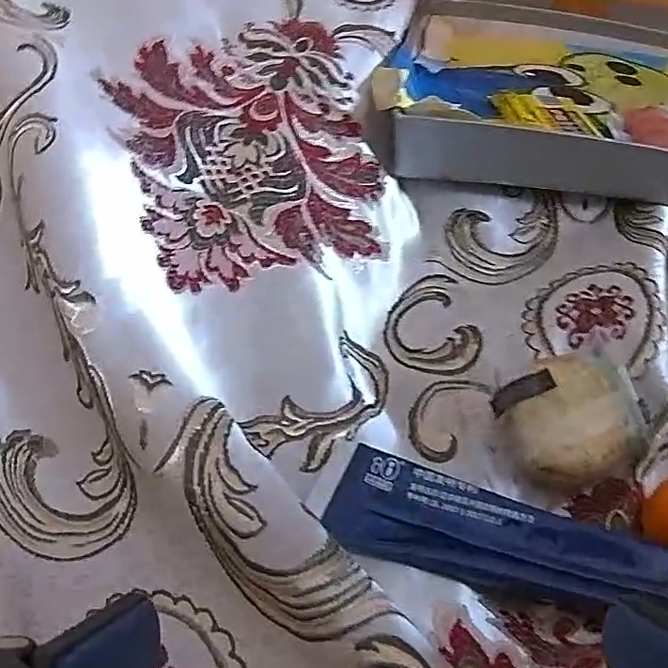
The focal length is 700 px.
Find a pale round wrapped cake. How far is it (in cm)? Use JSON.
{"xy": [569, 419], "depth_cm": 25.2}
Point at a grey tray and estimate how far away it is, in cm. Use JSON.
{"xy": [659, 169], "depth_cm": 31.6}
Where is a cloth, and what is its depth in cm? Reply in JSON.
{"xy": [94, 304], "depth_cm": 21.8}
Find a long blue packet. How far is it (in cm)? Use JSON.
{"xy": [508, 531], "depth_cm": 23.3}
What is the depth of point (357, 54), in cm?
35.7
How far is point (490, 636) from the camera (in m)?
0.21
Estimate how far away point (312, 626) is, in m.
0.18
